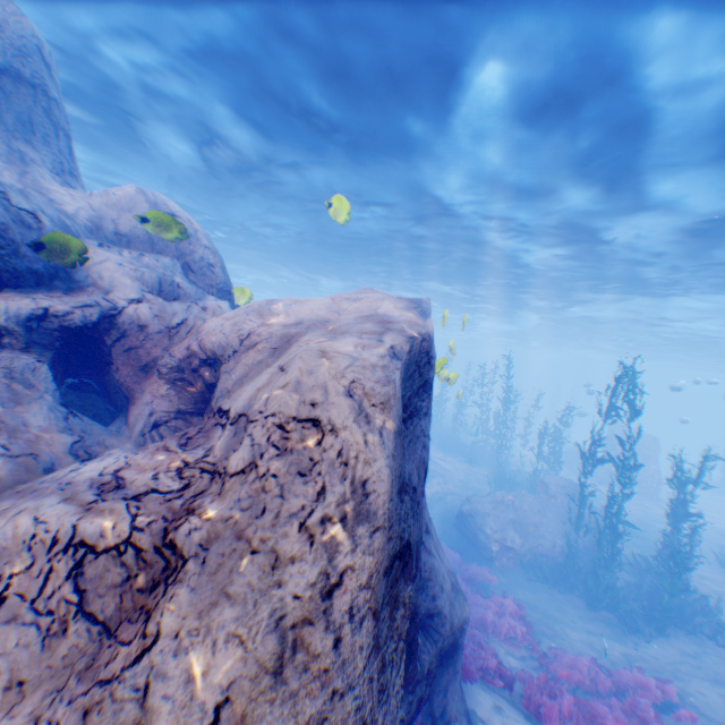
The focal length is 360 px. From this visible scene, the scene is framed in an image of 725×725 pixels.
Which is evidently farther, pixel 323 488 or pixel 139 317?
pixel 139 317

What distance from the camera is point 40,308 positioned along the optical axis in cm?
463

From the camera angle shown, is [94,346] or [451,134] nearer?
[94,346]

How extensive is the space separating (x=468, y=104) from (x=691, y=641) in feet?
54.9

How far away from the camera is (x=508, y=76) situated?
27.1 feet

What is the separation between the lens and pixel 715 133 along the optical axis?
8742mm

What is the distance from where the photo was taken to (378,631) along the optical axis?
8.11 ft

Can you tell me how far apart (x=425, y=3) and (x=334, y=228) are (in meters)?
13.8

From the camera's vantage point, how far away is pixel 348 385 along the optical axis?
3.16m

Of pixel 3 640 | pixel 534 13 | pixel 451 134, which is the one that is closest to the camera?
pixel 3 640

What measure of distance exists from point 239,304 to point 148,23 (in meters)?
7.10

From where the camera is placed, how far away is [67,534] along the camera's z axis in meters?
2.71

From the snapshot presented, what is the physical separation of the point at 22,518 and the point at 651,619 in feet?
52.0

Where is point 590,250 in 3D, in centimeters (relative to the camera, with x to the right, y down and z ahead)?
(1062, -519, 1686)

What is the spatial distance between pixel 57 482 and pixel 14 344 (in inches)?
84.9

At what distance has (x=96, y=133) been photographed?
14.7 meters

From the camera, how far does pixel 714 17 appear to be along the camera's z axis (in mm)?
6281

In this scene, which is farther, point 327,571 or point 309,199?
point 309,199

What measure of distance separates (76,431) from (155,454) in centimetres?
173

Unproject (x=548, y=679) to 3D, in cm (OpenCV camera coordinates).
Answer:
(391, 664, 760)

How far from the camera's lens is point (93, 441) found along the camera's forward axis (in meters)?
4.68

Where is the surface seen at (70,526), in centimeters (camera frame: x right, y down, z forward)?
(-220, 123, 273)

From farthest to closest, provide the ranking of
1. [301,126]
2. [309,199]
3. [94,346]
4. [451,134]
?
[309,199], [301,126], [451,134], [94,346]
